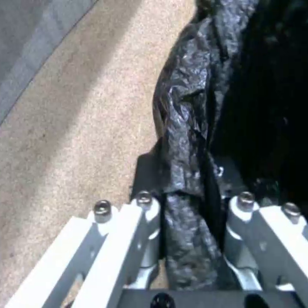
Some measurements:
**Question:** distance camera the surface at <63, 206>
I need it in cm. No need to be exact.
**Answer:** Approximately 34 cm

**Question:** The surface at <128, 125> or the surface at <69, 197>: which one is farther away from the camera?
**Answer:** The surface at <128, 125>

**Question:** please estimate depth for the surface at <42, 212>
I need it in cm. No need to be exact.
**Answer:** Approximately 34 cm

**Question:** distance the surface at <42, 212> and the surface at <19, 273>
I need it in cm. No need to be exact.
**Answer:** Approximately 7 cm

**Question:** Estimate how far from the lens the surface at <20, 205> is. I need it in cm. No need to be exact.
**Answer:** Approximately 35 cm

